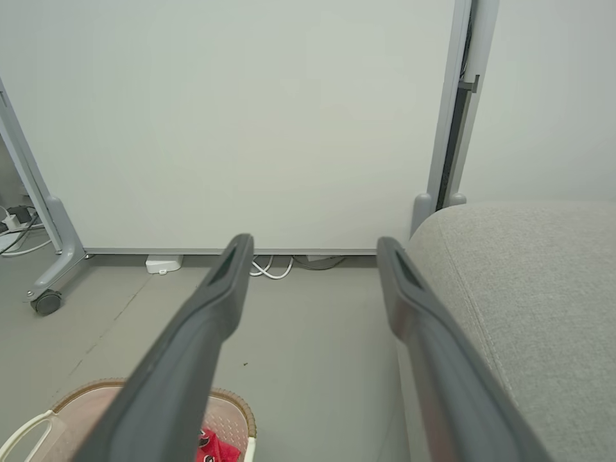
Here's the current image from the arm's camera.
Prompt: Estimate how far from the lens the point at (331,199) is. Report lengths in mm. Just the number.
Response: 754

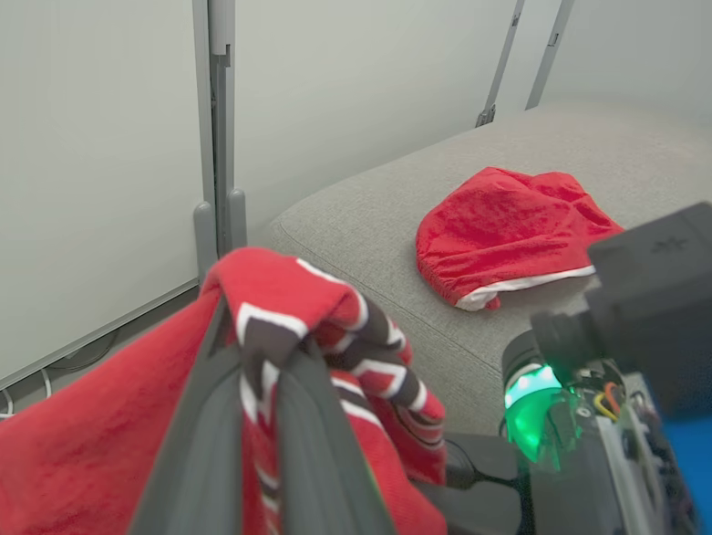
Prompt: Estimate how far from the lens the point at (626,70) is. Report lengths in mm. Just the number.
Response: 1264

